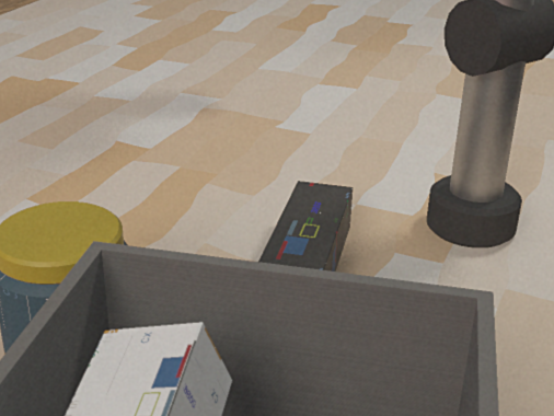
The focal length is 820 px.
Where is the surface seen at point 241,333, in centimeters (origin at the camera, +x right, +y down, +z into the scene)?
(-1.8, 6.5, 42.1)

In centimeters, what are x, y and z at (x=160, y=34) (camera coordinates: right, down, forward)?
(-16.8, -24.9, 117.5)

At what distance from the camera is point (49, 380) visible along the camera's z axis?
36.8cm

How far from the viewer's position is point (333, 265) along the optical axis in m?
0.604

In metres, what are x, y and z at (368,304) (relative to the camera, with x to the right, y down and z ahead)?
(0.044, 0.047, 0.397)

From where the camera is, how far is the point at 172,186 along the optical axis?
74.6 cm

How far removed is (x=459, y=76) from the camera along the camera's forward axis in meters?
1.028

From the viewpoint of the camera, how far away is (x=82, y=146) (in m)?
0.824

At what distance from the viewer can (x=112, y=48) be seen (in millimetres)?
1114

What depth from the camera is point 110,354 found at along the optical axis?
0.337 m

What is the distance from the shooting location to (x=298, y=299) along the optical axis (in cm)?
40.4

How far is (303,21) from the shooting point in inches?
48.91
